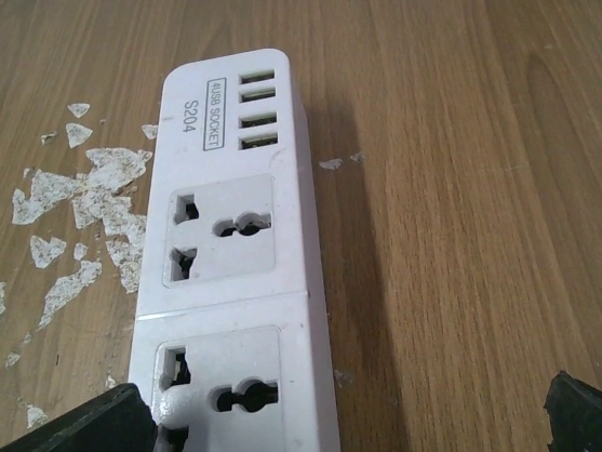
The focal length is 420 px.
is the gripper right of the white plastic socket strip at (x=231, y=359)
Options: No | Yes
Yes
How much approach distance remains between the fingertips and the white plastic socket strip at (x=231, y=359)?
1.4 cm
